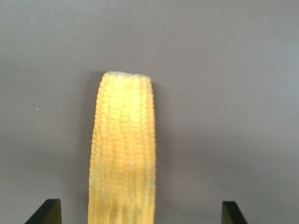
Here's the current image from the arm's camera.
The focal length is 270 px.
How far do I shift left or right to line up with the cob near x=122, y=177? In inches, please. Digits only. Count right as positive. -0.6
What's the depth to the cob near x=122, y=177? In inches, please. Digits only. 7.4
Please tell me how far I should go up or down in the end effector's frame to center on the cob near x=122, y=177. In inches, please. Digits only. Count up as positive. 0.4
